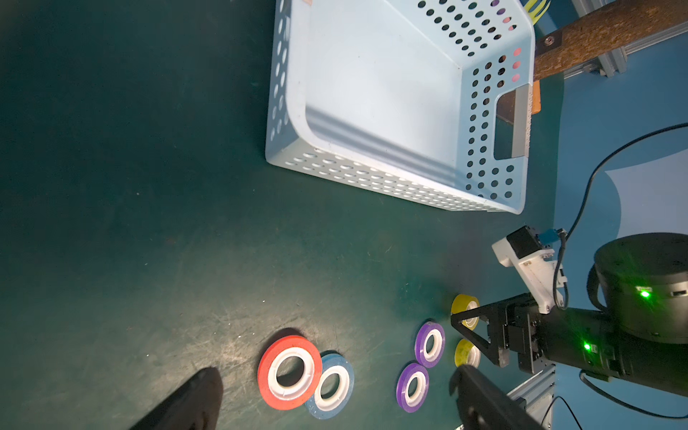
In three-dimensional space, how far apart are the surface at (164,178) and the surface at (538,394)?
78.9 cm.
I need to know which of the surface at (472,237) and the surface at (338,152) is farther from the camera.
The surface at (472,237).
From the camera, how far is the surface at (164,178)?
15.7 cm.
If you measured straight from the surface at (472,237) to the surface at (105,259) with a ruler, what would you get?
41.2 cm.
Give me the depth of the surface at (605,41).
30.8 cm.
